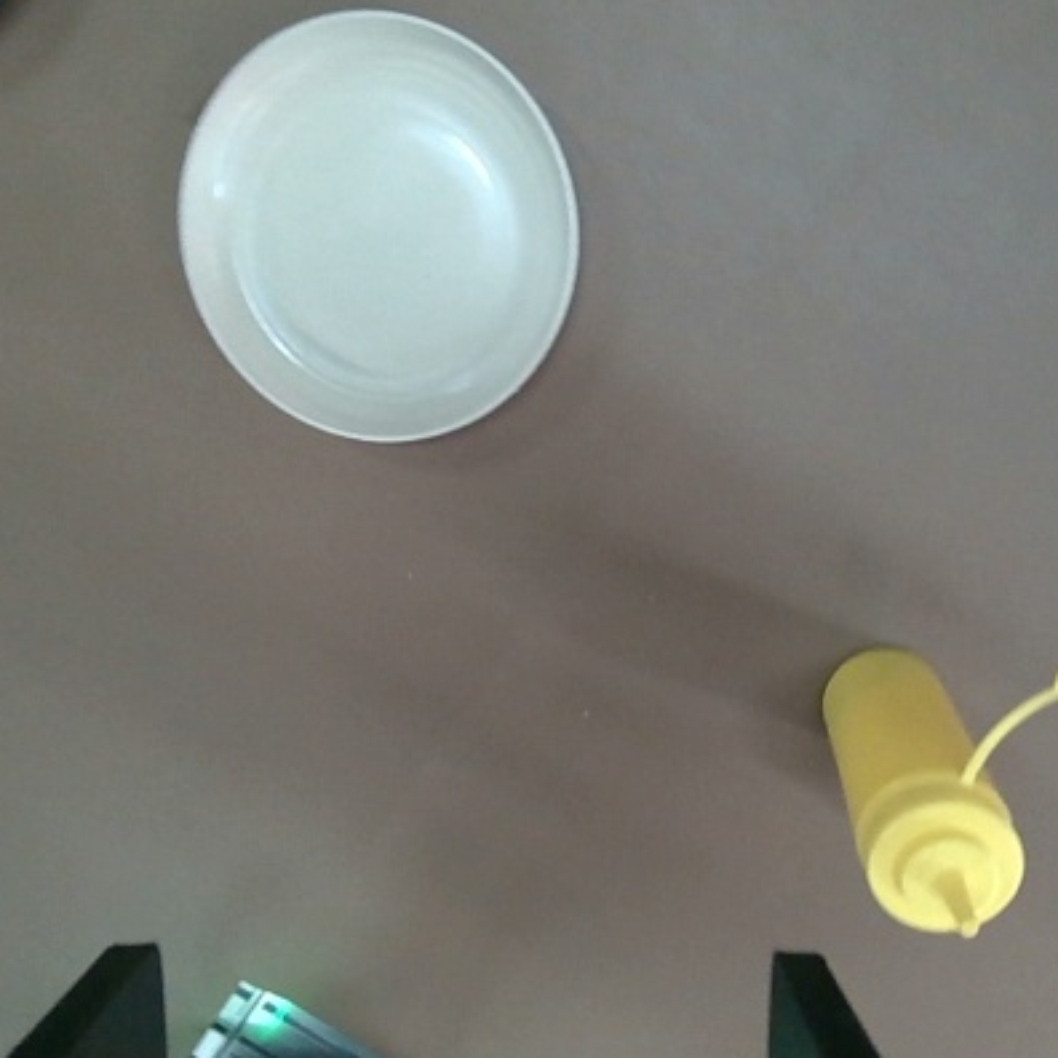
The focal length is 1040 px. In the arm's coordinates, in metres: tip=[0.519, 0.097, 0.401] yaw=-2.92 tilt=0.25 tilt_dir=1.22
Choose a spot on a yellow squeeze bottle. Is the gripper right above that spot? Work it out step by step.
Yellow squeeze bottle: at (931, 824)
Spot straight below the gripper: (621, 467)
Offset right in the picture ≈ 0.135 m
Offset up in the picture ≈ -0.109 m
Picture right, in the arm's axes = (cos(yaw), sin(yaw)) = (cos(-2.92), sin(-2.92)) = (-0.976, -0.220)
Picture up, in the arm's axes = (-sin(yaw), cos(yaw)) = (0.220, -0.976)
Move = offset right * picture right + offset up * picture up = 0.135 * (-0.976, -0.220) + (-0.109) * (0.220, -0.976) = (-0.156, 0.077) m
New position = tip + move = (0.519, 0.097) + (-0.156, 0.077) = (0.363, 0.174) m
Distance to move = sqrt((-0.156)^2 + 0.077^2) = 0.174 m
Lined up (within 0.02 m)? 0.174 >= 0.02, so no
